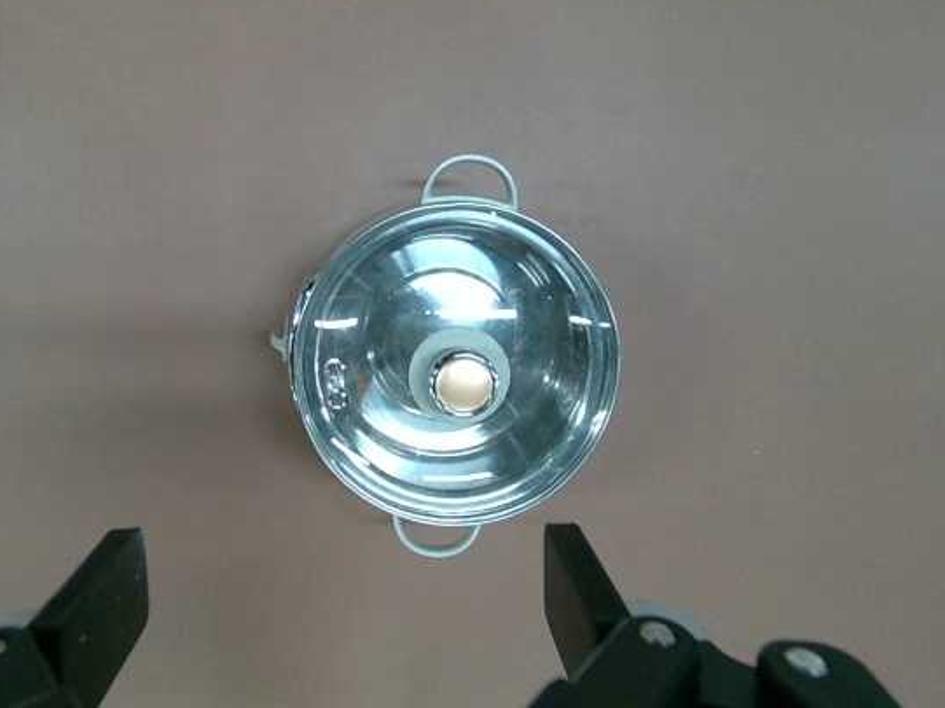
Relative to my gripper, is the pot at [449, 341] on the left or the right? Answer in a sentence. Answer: To reach the pot, the hand has to go right.
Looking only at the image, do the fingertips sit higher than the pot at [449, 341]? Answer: No.
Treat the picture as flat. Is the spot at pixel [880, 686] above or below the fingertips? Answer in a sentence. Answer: In the picture, the spot at pixel [880, 686] is below the fingertips.
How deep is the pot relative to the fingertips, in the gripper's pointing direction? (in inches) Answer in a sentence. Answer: Looking down the gripper's axis, the fingertips are behind the pot by 11.9 inches.
